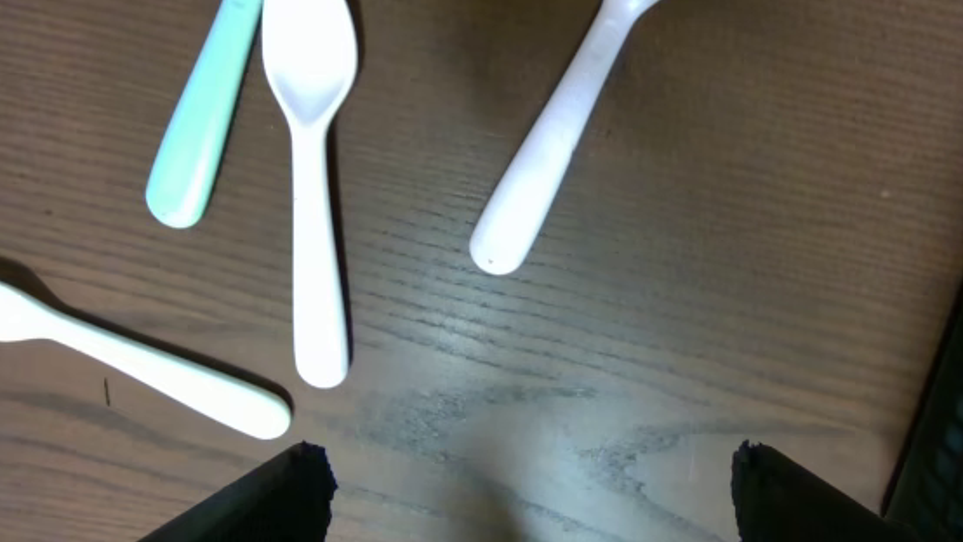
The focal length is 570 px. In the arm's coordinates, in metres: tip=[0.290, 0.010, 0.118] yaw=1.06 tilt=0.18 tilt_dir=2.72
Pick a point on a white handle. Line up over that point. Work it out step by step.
White handle: pixel (318, 292)
Going straight down, the gripper lands at: (529, 269)
Error right in the picture ≈ -0.082 m
Error up in the picture ≈ -0.009 m
Picture right, in the arm's axes = (cos(yaw), sin(yaw)) = (cos(1.06), sin(1.06)) = (0.489, 0.872)
Picture up, in the arm's axes = (-sin(yaw), cos(yaw)) = (-0.872, 0.489)
Move = error right · picture right + error up · picture up = -0.082 · (0.489, 0.872) + (-0.009) · (-0.872, 0.489) = (-0.032, -0.076) m
Target = tip + move = (0.290, 0.010) + (-0.032, -0.076) = (0.258, -0.066) m
Length of the move = √((-0.032)² + (-0.076)²) = 0.082 m
Lined up to begin with (within 0.02 m)? 0.082 ≥ 0.02, so no
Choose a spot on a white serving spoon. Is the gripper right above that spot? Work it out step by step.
White serving spoon: pixel (511, 202)
Going straight down, the gripper lands at: (529, 269)
Error right in the picture ≈ -0.007 m
Error up in the picture ≈ 0.027 m
Picture right, in the arm's axes = (cos(yaw), sin(yaw)) = (cos(1.06), sin(1.06)) = (0.489, 0.872)
Picture up, in the arm's axes = (-sin(yaw), cos(yaw)) = (-0.872, 0.489)
Move = error right · picture right + error up · picture up = -0.007 · (0.489, 0.872) + 0.027 · (-0.872, 0.489) = (-0.027, 0.007) m
Target = tip + move = (0.290, 0.010) + (-0.027, 0.007) = (0.263, 0.017) m
Length of the move = √((-0.027)² + 0.007²) = 0.028 m
Lined up (within 0.02 m)? 0.028 ≥ 0.02, so no
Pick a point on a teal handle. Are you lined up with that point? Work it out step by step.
Teal handle: pixel (186, 162)
Going straight down, the gripper lands at: (529, 269)
Error right in the picture ≈ -0.127 m
Error up in the picture ≈ 0.040 m
Picture right, in the arm's axes = (cos(yaw), sin(yaw)) = (cos(1.06), sin(1.06)) = (0.489, 0.872)
Picture up, in the arm's axes = (-sin(yaw), cos(yaw)) = (-0.872, 0.489)
Move = error right · picture right + error up · picture up = -0.127 · (0.489, 0.872) + 0.040 · (-0.872, 0.489) = (-0.097, -0.091) m
Target = tip + move = (0.290, 0.010) + (-0.097, -0.091) = (0.193, -0.081) m
Length of the move = √((-0.097)² + (-0.091)²) = 0.133 m
Lined up (within 0.02 m)? 0.133 ≥ 0.02, so no
